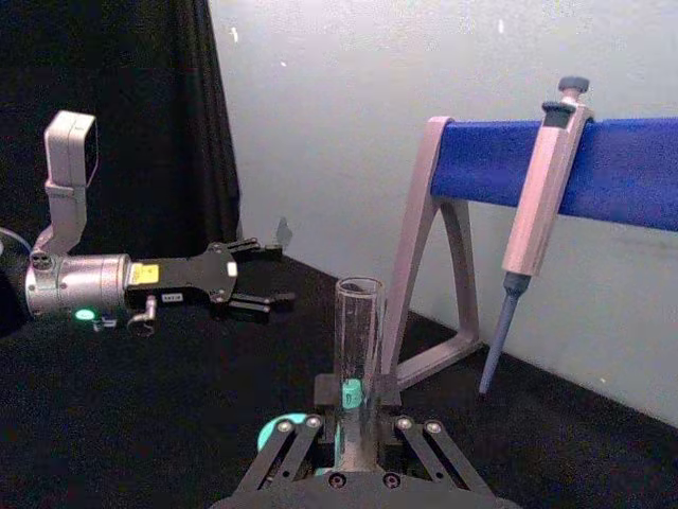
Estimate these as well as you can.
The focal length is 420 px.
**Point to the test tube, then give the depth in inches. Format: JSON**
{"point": [359, 329], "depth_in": 5.2}

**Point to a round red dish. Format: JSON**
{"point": null}

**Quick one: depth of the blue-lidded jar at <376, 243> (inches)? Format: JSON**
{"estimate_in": null}

